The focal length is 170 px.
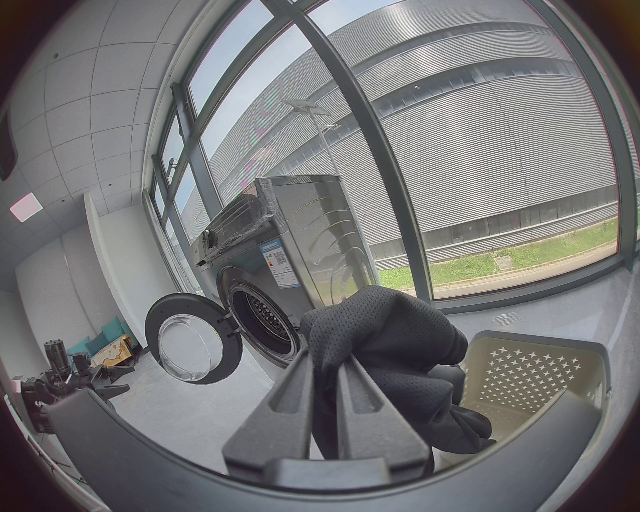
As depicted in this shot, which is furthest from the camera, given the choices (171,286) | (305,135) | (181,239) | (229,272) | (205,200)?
(171,286)

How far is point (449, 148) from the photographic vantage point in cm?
52.6

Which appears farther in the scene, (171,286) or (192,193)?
(171,286)

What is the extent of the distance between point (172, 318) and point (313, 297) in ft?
2.124

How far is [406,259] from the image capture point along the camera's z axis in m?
0.830

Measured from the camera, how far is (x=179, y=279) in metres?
2.956

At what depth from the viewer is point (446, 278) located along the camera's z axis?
775 millimetres

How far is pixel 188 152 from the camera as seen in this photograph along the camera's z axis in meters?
1.274

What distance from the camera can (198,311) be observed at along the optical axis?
1.958ft

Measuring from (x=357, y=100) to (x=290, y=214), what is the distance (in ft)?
2.029

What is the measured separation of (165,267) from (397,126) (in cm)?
441.6

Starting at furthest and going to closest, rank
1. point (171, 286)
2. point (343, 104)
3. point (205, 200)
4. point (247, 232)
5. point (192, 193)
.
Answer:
point (171, 286) → point (192, 193) → point (205, 200) → point (343, 104) → point (247, 232)

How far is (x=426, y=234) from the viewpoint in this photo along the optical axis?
0.745 meters

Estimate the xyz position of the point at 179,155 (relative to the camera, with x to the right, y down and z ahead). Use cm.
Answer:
(-177.6, -127.6, 161.3)

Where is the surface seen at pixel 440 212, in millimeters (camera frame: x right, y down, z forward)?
(540, -197, 666)

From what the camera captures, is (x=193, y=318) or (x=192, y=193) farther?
(x=192, y=193)

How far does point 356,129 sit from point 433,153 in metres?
0.371

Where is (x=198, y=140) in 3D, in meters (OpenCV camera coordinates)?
(-1.251, -1.194, 1.343)

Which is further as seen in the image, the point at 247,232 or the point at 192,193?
the point at 192,193

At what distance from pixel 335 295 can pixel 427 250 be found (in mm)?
615

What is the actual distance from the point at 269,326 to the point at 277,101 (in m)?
1.278

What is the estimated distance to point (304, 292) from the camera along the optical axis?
0.358 metres

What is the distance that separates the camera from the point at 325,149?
826mm
